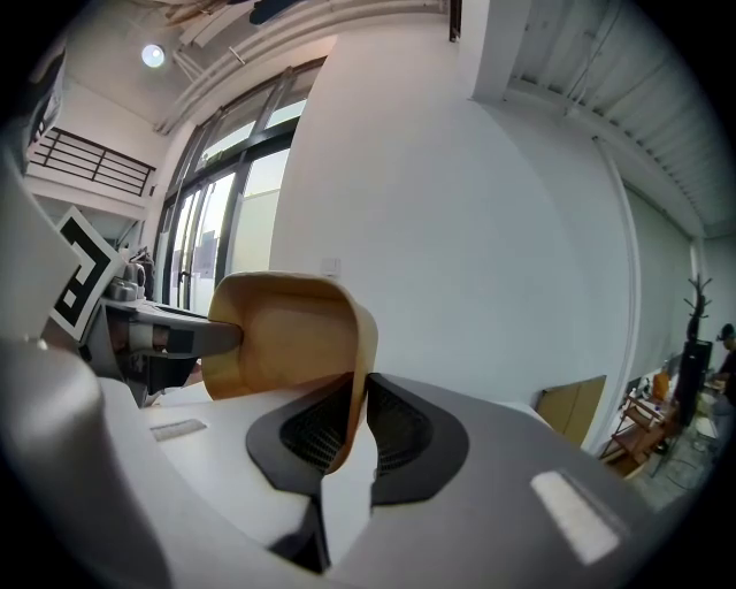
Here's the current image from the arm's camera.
The estimated depth of the spot at pixel column 391, row 251 from the camera is 73.3 centimeters.
The spot at pixel column 274, row 402 sits 6.6 centimeters from the camera.
Looking through the camera, the spot at pixel column 458, row 406 is about 6.4 centimeters away.
As the crow flies, the spot at pixel column 274, row 402 to the spot at pixel column 268, row 300 is 10.9 centimeters.
As for the spot at pixel column 215, row 313 and the spot at pixel column 234, row 241, the farther away is the spot at pixel column 234, row 241.
In camera coordinates, the spot at pixel column 268, row 300 has a depth of 15.2 centimeters.
